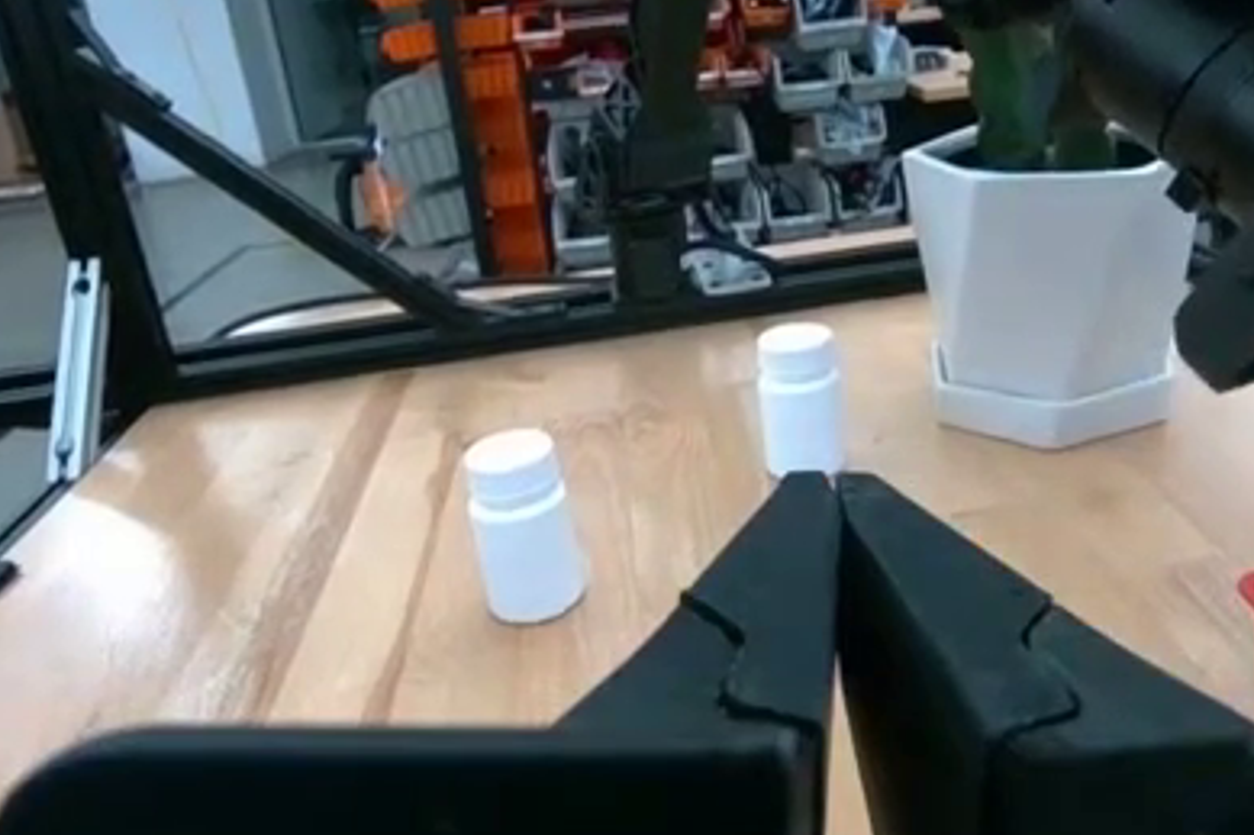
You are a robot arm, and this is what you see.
How much is the width of the bottle @ (x=530, y=552)?
=> 38 mm.
What would a ruler say the bottle @ (x=530, y=552) is, lengthwise?
=> 79 mm.
What depth would a depth sensor at the camera report for the white cap @ (x=794, y=349)?
=> 495 mm.
What is the Euclidean distance between the white cap @ (x=794, y=349) and the bottle @ (x=530, y=552)?
=> 157 mm.
